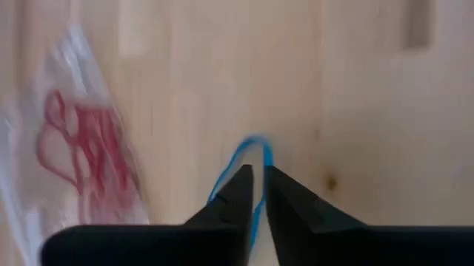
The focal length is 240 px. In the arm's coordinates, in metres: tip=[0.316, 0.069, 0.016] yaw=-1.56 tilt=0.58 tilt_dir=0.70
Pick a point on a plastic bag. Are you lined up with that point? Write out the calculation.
Plastic bag: pixel (69, 185)
Spot straight below the gripper: (268, 175)
Gap right in the image ≈ -0.155 m
Gap up in the image ≈ -0.012 m
Image right, in the arm's axes = (cos(yaw), sin(yaw)) = (cos(-1.56), sin(-1.56)) = (0.011, -1.000)
Image up, in the arm's axes = (-sin(yaw), cos(yaw)) = (1.000, 0.011)
Move = gap right · image right + gap up · image up = -0.155 · (0.011, -1.000) + (-0.012) · (1.000, 0.011) = (-0.014, 0.155) m
New position = tip + move = (0.316, 0.069) + (-0.014, 0.155) = (0.302, 0.224) m
Length of the move = √((-0.014)² + 0.155²) = 0.156 m
Lined up (within 0.02 m)? 0.156 ≥ 0.02, so no
